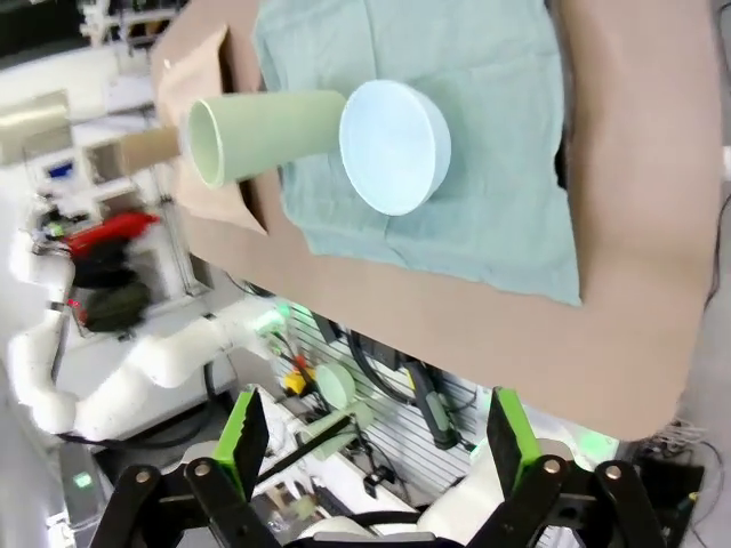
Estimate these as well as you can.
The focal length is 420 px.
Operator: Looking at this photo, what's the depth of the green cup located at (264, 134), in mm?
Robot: Estimated at 378 mm.
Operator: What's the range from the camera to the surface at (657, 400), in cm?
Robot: I'd estimate 28.4 cm.
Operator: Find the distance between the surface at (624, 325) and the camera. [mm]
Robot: I'd estimate 296 mm.
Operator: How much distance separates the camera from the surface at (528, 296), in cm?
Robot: Approximately 37.3 cm.
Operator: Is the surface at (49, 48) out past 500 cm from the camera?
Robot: No.
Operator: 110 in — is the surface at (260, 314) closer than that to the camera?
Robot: Yes.
